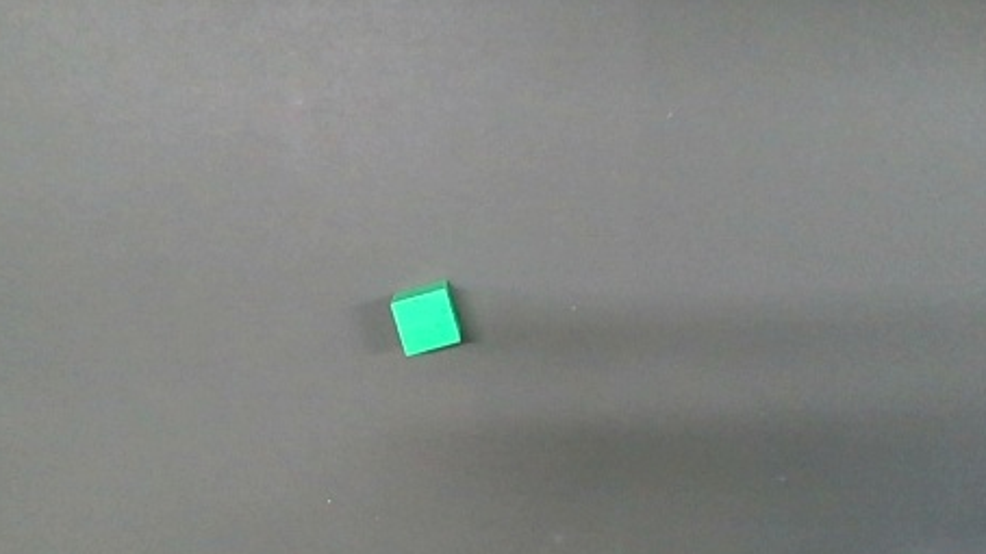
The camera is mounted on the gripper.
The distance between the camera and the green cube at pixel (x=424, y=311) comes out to 20.4 in.
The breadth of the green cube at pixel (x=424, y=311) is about 1.5 in.
